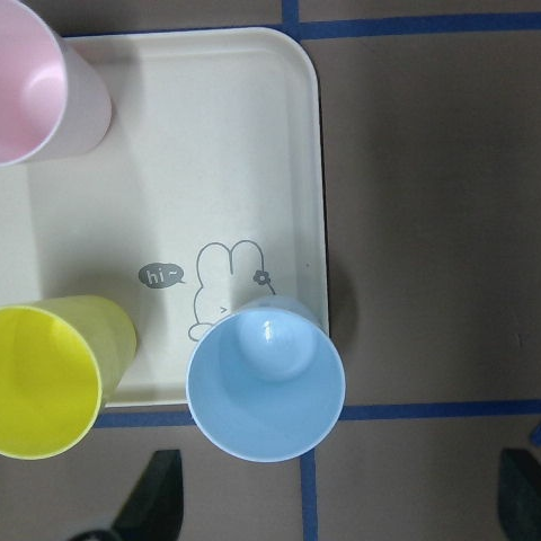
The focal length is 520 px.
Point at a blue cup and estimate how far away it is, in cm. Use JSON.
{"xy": [266, 383], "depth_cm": 32.9}
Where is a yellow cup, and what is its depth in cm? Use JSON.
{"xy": [26, 379], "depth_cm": 29.8}
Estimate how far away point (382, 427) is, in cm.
34.5
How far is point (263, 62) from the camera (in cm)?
30.8
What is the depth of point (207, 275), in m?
0.33
